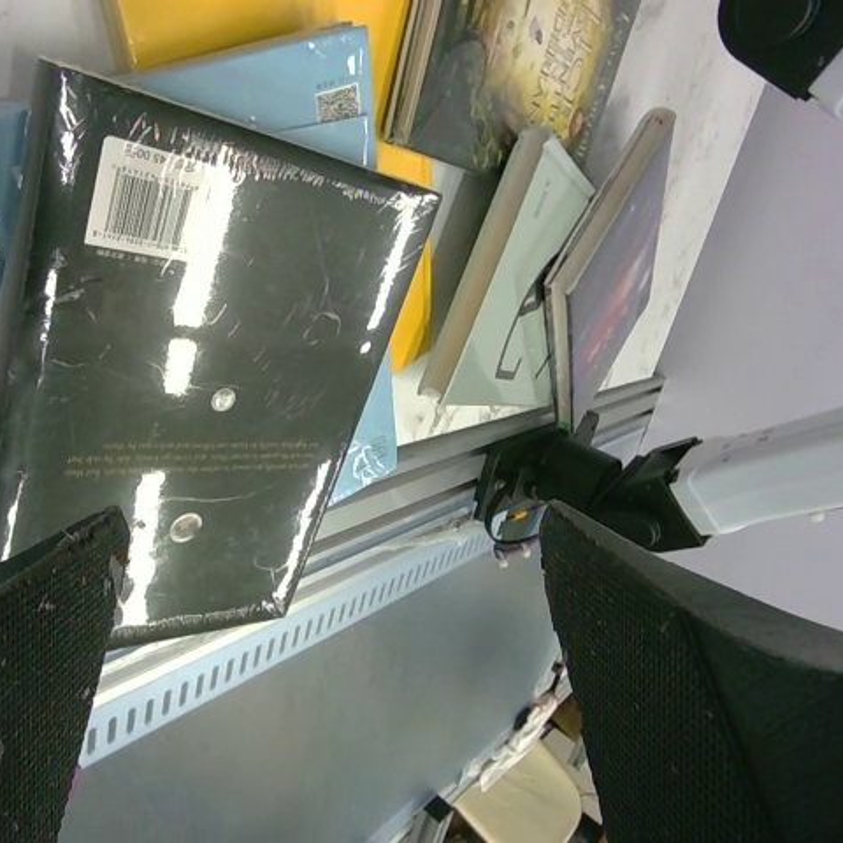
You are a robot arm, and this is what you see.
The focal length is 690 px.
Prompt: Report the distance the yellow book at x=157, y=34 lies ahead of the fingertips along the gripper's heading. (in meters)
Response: 0.153m

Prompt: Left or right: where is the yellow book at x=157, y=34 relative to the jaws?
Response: Left

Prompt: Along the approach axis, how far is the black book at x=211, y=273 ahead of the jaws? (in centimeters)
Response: 10.5cm

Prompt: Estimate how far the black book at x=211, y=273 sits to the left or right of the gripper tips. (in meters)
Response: Left by 0.040m

